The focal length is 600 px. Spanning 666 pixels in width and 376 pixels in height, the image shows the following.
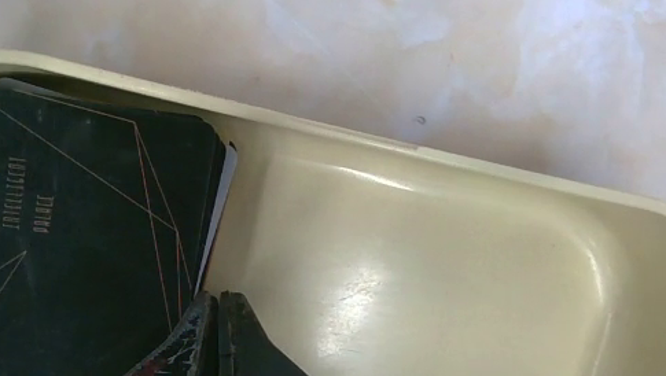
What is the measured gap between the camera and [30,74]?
4.49 inches

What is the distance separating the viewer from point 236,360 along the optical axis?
96 mm

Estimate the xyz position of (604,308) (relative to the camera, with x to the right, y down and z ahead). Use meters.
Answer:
(0.072, 0.033, 0.171)

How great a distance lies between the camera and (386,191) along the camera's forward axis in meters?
0.158

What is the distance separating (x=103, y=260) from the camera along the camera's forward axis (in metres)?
0.121

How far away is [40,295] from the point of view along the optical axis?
0.119 meters

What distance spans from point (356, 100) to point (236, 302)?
5.9cm

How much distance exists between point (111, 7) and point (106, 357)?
0.084 metres

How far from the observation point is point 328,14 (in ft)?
0.493

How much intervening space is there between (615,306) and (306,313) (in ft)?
0.271

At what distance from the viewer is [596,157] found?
0.165 metres

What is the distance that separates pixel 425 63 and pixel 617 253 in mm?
71

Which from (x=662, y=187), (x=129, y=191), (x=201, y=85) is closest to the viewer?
(x=129, y=191)

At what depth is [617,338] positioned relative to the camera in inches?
6.68

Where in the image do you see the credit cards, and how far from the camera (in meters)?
(54, 244), 0.118 meters

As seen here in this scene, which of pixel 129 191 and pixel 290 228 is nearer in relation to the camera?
pixel 129 191

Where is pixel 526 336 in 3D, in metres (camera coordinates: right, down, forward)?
(0.051, 0.041, 0.168)

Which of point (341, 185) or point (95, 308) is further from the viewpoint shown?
point (341, 185)
